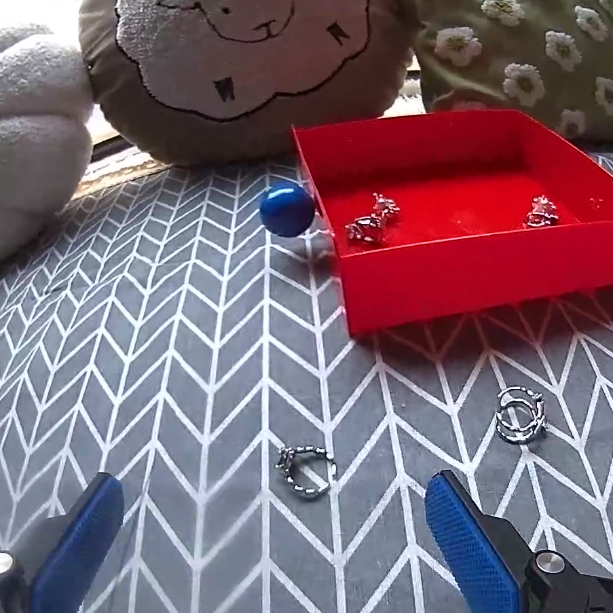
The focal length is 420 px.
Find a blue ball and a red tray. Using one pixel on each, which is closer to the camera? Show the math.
Blue ball: pixel (287, 208), depth: about 23.6 cm
Red tray: pixel (464, 177), depth: about 29.1 cm
Comparison: 23.6 < 29.1
Answer: blue ball
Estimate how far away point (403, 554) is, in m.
0.139
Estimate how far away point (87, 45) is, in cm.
32.7
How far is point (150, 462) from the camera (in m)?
0.191
